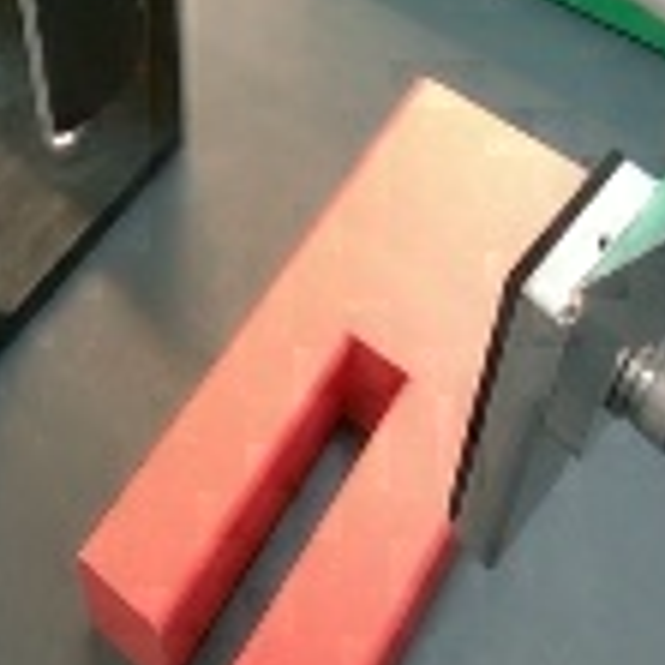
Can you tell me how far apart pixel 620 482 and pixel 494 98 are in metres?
0.113

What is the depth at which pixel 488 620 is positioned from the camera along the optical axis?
0.223m

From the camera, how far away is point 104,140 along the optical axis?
28.4cm

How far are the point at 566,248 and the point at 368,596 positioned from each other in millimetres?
96

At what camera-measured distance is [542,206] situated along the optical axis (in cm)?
25.8

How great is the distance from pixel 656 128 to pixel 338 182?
104 millimetres

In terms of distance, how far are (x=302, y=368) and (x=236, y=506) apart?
0.107ft

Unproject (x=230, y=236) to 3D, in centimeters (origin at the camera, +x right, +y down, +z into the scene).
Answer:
(-3.0, -2.1, 27.8)

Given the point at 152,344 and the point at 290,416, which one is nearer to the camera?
the point at 290,416

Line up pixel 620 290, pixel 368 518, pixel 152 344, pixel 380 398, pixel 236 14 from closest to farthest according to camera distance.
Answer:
pixel 620 290 → pixel 368 518 → pixel 380 398 → pixel 152 344 → pixel 236 14

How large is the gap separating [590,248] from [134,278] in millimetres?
174

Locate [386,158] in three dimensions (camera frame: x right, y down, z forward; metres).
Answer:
(0.014, -0.035, 0.263)

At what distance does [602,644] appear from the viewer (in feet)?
0.731

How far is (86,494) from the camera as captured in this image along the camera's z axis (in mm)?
231

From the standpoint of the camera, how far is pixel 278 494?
22.2 centimetres

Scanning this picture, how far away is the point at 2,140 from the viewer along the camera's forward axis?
11.04 inches

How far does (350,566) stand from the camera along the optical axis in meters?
0.200

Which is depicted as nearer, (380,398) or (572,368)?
(572,368)

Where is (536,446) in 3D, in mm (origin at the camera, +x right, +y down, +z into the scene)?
(26, 11, 125)

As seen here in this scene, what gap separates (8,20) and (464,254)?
166 mm

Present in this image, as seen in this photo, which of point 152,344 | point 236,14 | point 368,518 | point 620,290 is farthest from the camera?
point 236,14

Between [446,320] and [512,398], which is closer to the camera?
[512,398]

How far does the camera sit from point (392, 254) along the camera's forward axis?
246 mm
